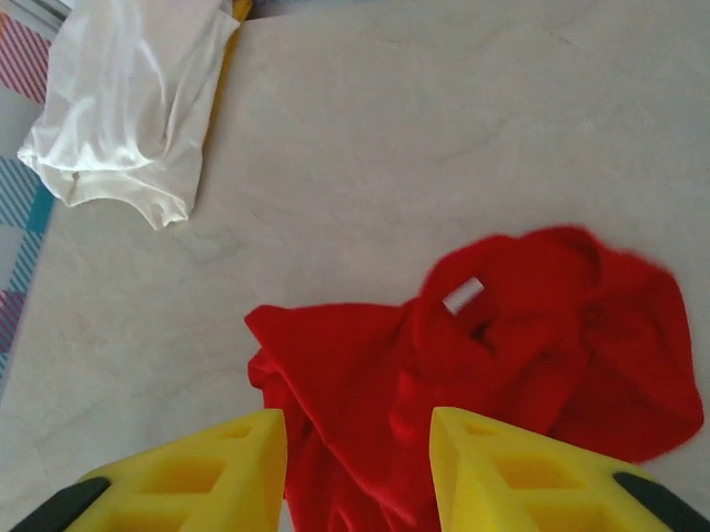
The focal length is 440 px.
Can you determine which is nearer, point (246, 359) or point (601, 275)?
point (601, 275)

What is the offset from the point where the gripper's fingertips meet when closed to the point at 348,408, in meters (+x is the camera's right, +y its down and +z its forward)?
(-0.002, 0.058, 0.193)

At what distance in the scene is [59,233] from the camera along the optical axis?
0.54 meters

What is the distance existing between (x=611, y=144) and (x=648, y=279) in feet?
0.32

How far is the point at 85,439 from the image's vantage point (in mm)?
452

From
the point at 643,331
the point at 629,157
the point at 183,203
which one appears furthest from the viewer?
the point at 183,203

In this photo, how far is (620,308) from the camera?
0.24 m

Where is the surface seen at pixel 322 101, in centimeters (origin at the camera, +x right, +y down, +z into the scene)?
(-2.5, -15.1, 39.6)

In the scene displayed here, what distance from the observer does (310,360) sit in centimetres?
29.0

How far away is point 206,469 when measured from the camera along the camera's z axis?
71 mm

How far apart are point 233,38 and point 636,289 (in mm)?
434

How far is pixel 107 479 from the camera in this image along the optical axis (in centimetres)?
6.4

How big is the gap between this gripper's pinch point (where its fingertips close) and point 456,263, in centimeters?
19.4

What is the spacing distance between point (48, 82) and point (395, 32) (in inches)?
16.53

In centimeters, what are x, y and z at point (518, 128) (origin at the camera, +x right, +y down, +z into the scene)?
(12.2, -10.1, 31.3)

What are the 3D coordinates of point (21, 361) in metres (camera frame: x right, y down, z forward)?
(-0.401, 0.116, 0.528)

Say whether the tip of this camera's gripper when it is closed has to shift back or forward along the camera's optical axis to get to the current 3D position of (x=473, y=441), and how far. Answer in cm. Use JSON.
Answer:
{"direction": "back", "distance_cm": 2.0}

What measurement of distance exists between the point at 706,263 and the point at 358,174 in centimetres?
24.2

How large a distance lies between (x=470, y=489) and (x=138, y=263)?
0.47 m

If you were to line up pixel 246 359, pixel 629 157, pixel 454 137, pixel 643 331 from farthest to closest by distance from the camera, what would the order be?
pixel 246 359, pixel 454 137, pixel 629 157, pixel 643 331

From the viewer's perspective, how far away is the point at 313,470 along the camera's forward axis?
292mm

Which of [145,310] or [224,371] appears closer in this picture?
[224,371]

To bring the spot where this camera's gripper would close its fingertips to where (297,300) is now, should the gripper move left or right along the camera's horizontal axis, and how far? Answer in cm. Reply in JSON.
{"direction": "left", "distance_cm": 4.5}

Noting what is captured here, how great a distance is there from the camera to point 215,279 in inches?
16.24

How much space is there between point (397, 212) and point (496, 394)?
0.527 ft

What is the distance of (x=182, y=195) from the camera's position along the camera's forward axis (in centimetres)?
42.5

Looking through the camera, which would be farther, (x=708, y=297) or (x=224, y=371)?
(x=224, y=371)
